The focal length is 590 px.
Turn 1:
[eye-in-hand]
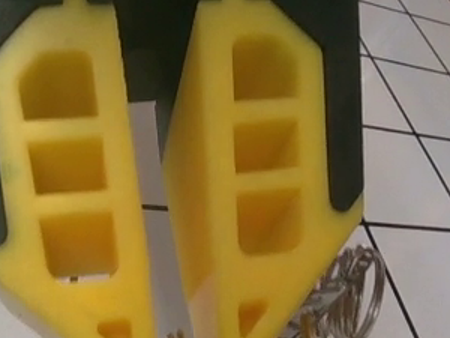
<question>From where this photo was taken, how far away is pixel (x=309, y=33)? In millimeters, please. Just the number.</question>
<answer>96</answer>
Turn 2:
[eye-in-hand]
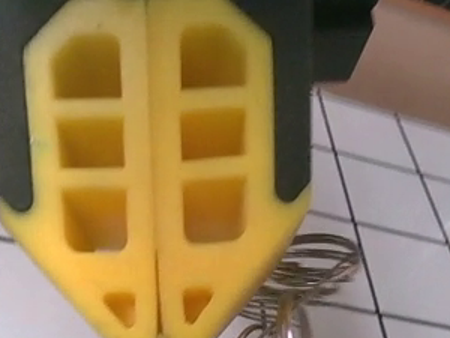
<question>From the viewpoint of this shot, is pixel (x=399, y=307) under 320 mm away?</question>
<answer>No.</answer>
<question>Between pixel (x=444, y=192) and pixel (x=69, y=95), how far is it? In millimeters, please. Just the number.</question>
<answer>590</answer>
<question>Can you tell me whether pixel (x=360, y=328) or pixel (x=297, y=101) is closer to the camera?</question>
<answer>pixel (x=297, y=101)</answer>
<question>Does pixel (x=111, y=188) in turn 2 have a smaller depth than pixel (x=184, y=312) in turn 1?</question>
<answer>Yes.</answer>
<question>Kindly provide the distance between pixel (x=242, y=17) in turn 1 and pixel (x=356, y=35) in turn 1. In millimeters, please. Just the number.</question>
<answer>19</answer>
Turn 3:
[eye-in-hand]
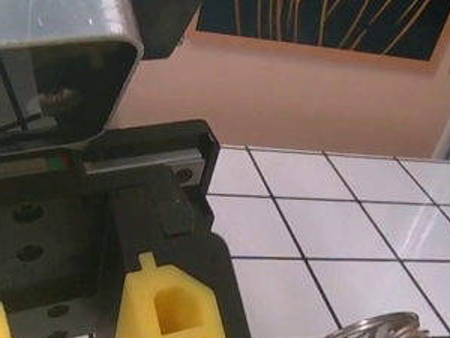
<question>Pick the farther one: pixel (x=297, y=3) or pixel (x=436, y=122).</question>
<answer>pixel (x=436, y=122)</answer>
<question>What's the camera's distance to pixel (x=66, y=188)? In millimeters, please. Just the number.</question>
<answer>140</answer>
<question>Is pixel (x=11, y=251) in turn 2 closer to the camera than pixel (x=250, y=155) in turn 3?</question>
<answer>Yes.</answer>
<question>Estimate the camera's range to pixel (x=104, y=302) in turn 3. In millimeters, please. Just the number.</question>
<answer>159</answer>
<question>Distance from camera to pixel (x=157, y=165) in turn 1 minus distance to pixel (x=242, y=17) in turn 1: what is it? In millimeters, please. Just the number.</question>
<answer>259</answer>
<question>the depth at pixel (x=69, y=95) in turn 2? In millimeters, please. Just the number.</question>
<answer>100</answer>
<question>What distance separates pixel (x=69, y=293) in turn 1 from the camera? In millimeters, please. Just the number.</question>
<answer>84</answer>
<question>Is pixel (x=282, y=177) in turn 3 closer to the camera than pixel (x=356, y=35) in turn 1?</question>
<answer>No.</answer>
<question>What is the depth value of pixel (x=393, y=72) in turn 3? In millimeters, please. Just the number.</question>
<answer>782</answer>
